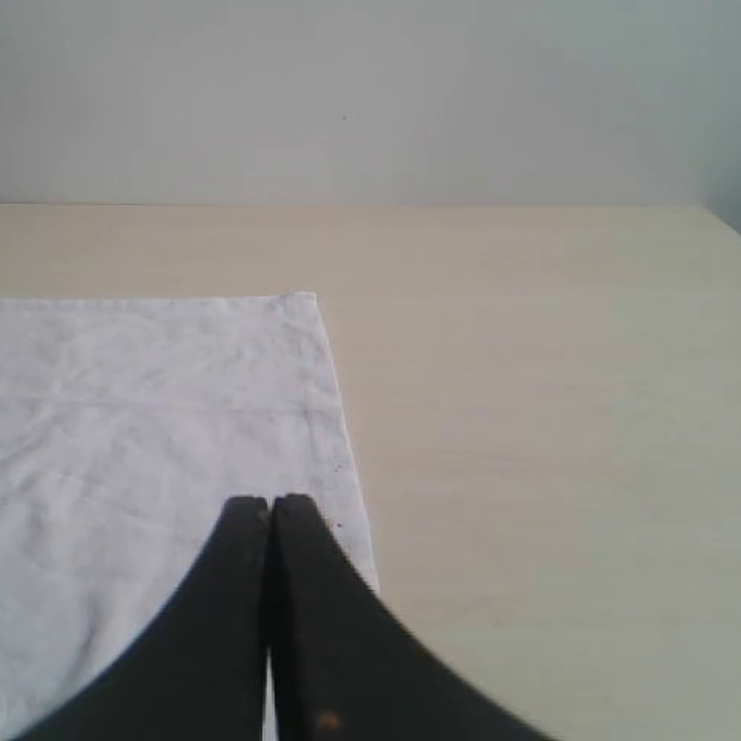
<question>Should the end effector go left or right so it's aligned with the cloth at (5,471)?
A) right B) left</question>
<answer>B</answer>
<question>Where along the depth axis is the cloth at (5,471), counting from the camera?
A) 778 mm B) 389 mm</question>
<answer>B</answer>
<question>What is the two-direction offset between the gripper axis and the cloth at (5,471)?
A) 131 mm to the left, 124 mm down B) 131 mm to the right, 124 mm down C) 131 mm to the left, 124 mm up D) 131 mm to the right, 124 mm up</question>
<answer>A</answer>
